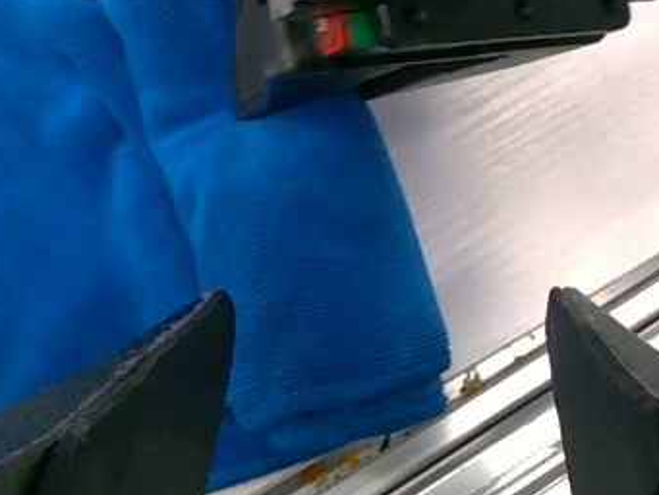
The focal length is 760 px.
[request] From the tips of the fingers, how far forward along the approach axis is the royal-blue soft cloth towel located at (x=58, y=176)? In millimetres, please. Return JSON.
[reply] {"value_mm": 65}
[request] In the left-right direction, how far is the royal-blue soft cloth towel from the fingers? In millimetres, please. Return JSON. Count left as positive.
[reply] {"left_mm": 96}
